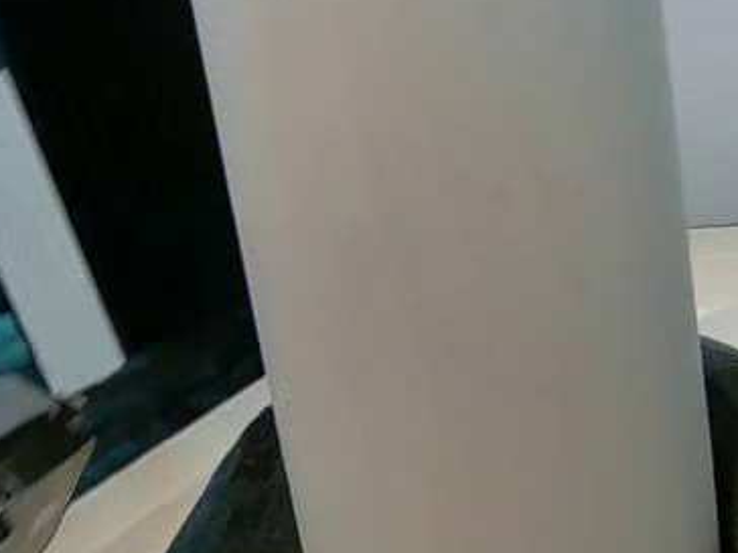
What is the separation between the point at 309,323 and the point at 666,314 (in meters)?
0.026

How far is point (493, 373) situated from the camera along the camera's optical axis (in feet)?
0.183

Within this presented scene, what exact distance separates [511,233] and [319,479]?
2.3 centimetres

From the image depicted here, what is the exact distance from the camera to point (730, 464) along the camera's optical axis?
2.47 inches

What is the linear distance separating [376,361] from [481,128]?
18 millimetres

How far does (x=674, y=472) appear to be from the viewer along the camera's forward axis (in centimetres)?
6.0

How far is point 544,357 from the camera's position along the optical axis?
2.20 inches

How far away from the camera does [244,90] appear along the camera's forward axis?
62mm

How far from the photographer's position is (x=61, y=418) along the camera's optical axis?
16.6 centimetres

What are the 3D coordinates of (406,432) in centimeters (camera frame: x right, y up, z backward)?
(0.3, -1.1, -5.7)

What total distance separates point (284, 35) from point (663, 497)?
0.142 ft

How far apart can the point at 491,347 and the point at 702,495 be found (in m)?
0.022

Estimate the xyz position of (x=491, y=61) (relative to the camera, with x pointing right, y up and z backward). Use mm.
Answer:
(8, 14, -55)

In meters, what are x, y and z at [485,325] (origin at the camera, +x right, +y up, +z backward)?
(0.008, -0.003, -0.056)

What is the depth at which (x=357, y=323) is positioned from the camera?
58 millimetres

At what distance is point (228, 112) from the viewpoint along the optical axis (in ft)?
0.207

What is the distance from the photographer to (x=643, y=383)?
58 millimetres
